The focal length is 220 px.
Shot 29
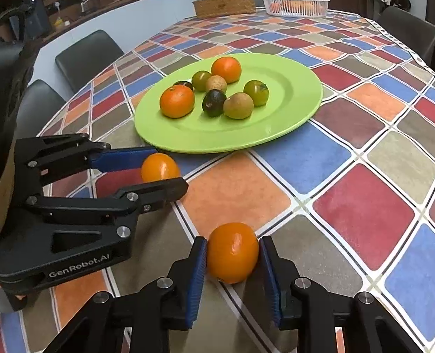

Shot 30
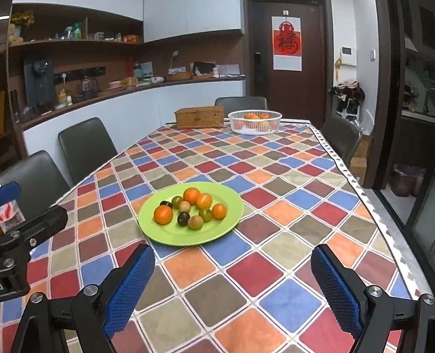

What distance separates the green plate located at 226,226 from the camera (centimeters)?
~38.4cm
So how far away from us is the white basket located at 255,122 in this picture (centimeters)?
~91.9cm
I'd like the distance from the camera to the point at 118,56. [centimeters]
~193.4cm
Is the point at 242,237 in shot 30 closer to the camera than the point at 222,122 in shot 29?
no
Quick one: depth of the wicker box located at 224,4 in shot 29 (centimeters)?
~68.6cm
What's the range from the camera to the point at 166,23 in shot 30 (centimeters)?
~174.7cm
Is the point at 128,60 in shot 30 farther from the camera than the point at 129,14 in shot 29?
yes
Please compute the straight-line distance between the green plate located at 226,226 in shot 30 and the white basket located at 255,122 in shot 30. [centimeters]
~64.5cm
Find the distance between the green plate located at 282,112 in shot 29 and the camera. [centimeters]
~19.6cm
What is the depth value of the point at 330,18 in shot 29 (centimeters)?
~54.2cm
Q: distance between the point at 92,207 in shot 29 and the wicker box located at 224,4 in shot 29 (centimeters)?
~94.0cm
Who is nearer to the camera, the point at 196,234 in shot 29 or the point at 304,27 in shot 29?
the point at 196,234 in shot 29
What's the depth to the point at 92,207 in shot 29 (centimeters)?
~9.9cm
